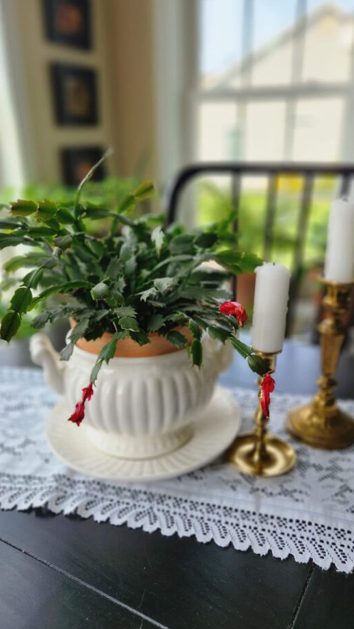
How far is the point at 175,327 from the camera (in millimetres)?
552

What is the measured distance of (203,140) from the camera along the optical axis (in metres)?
2.48

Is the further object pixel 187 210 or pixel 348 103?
pixel 187 210

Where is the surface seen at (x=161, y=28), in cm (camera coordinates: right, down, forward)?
(-7, -139, 229)

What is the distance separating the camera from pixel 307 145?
89.4 inches

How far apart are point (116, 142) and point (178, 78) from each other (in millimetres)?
464

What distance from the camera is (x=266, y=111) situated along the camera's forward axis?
230 centimetres

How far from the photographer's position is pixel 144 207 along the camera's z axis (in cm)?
242

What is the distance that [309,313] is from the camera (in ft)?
7.36

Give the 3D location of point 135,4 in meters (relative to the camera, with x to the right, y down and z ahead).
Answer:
(-0.20, -1.51, 2.31)

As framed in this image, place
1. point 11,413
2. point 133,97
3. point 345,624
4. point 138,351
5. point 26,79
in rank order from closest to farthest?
point 345,624 < point 138,351 < point 11,413 < point 26,79 < point 133,97

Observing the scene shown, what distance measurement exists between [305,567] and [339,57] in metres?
2.24

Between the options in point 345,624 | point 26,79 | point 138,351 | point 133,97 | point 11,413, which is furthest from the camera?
point 133,97

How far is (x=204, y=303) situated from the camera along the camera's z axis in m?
0.57

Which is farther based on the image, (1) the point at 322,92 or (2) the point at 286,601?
(1) the point at 322,92

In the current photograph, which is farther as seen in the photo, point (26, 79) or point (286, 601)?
point (26, 79)

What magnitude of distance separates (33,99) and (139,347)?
190 centimetres

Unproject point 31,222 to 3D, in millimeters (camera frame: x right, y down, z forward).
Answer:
(-180, -113, 580)

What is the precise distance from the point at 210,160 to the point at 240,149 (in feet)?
0.58

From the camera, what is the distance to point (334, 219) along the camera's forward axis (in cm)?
62

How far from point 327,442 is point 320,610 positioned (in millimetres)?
267

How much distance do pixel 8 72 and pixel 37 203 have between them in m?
1.77

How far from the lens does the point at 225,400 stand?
0.76 metres
